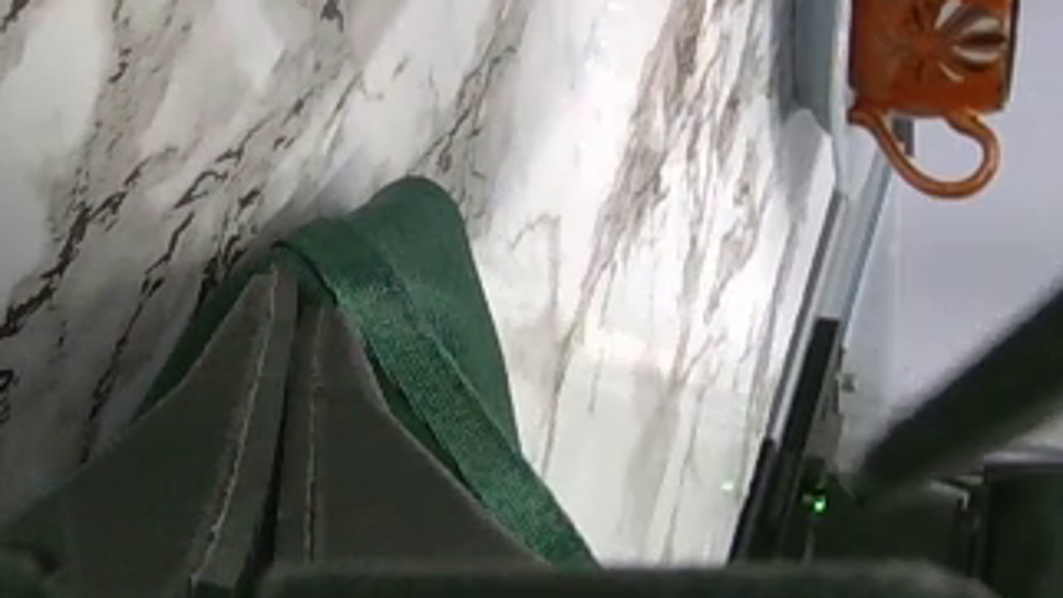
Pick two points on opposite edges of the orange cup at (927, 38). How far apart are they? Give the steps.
Real size ≈ 5.1 cm
Edge pixels: (851, 31), (1015, 47)
Apparent size = √((1015 - 851)² + (47 - 31)²) = 165 px
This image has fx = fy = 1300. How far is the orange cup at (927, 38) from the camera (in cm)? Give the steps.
Depth = focal length · real size / apparent size = 1300 · 5.1 / 165 = 40.2 cm
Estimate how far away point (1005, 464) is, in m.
0.474
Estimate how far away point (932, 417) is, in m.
0.122
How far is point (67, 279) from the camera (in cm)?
12.7
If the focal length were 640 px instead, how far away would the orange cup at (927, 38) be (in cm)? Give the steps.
Depth = focal length · real size / apparent size = 640 · 5.1 / 165 = 19.8 cm
